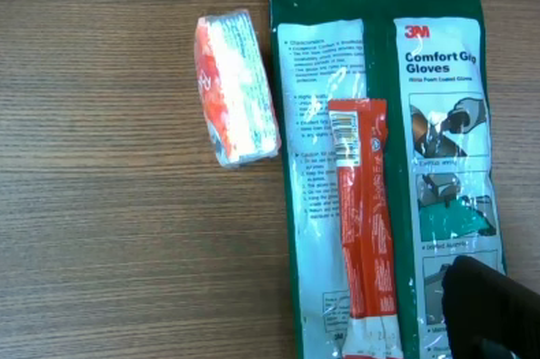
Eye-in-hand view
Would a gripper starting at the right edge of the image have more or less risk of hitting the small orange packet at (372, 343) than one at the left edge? more
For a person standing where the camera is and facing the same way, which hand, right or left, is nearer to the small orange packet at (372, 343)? right
